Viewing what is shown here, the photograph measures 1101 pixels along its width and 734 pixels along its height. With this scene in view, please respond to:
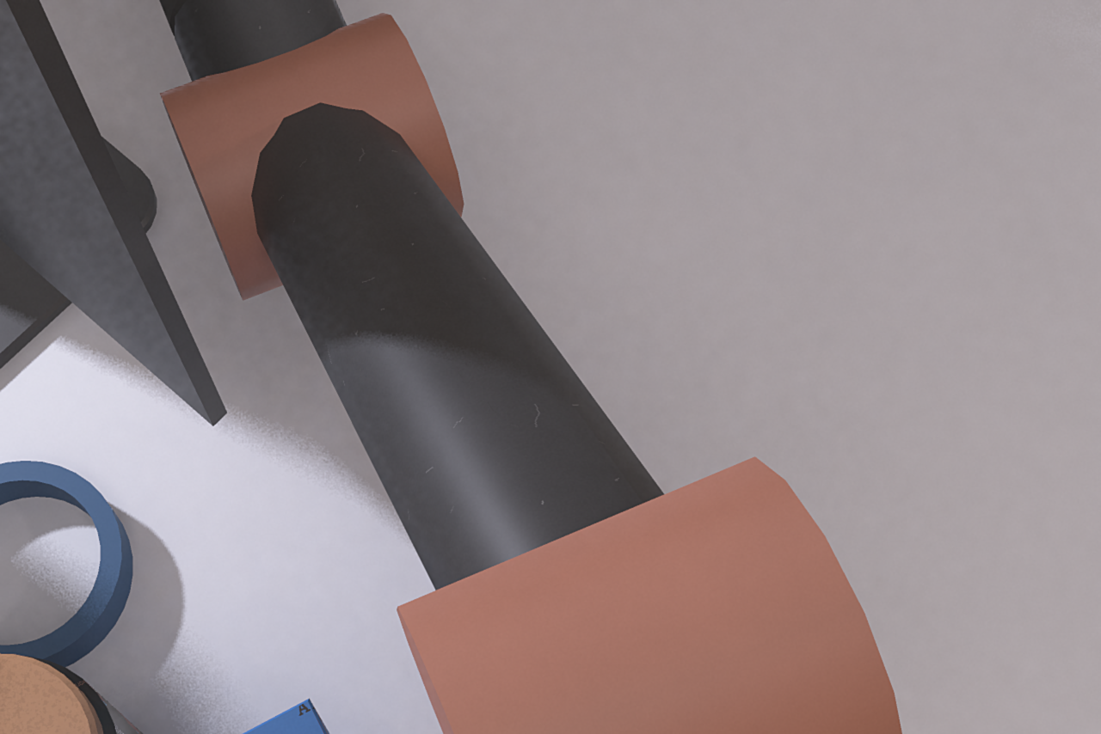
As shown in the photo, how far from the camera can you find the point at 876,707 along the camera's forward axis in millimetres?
378

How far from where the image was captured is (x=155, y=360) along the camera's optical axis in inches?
27.02

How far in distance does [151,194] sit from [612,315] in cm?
23.6

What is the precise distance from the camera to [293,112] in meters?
0.634

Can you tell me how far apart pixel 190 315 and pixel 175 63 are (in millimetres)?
145

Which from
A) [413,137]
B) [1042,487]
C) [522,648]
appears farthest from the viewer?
[1042,487]

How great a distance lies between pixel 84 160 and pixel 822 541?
0.249m

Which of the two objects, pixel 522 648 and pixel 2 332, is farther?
pixel 2 332

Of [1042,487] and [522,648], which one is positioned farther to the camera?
[1042,487]

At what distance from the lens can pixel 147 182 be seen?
0.871m

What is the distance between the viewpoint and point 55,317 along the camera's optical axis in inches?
33.46

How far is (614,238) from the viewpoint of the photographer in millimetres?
871

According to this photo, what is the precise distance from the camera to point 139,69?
0.907 metres

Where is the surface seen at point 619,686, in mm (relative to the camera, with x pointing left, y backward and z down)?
(-15, -370, 67)

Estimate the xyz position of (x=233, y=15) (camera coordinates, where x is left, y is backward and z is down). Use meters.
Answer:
(0.119, -0.660, -0.132)

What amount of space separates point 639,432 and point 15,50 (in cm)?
42.7

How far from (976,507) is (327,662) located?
0.308 m

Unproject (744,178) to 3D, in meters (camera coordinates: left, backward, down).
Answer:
(-0.098, -0.885, -0.095)

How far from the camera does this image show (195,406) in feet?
2.295

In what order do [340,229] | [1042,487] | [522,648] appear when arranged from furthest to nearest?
[1042,487]
[340,229]
[522,648]

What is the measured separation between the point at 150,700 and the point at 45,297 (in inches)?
8.01

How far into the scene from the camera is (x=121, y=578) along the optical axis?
78.4 centimetres
